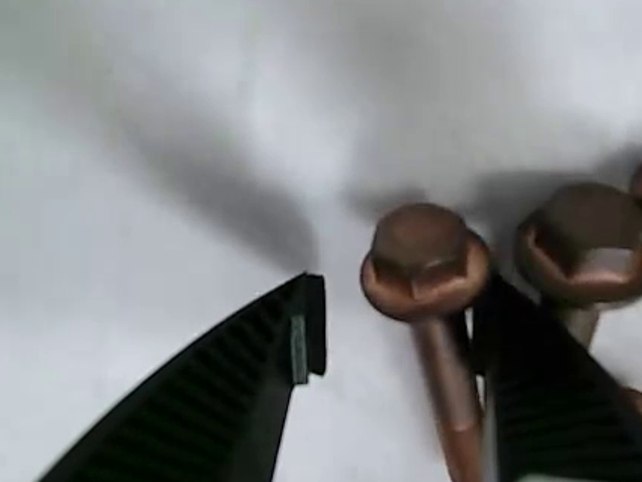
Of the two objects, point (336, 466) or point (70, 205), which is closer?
point (70, 205)

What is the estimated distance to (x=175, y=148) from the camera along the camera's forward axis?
10.9cm

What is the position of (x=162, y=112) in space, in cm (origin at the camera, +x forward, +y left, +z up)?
(10.5, 2.4, 2.0)

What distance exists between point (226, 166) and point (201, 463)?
4.5 centimetres

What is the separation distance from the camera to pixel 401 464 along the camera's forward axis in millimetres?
152

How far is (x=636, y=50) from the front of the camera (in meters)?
0.086

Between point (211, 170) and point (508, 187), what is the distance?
4.7 centimetres

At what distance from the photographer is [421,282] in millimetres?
94

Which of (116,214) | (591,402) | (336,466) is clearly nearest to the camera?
(591,402)

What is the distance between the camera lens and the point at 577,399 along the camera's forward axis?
0.094m

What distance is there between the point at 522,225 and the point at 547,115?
0.016m

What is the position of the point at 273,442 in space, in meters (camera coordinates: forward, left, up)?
(0.108, 0.007, -0.031)

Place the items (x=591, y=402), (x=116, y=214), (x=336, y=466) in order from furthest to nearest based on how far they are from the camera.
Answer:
(x=336, y=466), (x=116, y=214), (x=591, y=402)

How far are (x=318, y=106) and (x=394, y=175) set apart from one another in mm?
16

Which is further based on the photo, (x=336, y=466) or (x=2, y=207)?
(x=336, y=466)

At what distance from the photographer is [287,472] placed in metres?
0.162

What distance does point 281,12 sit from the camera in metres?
0.091

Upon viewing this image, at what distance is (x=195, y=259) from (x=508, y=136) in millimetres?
59

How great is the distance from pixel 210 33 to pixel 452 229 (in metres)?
0.044

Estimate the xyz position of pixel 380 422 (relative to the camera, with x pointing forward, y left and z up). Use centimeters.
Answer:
(14.4, -1.2, -3.8)

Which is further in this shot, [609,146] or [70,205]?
[70,205]

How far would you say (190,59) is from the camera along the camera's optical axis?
0.098 m

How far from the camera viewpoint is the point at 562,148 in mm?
96
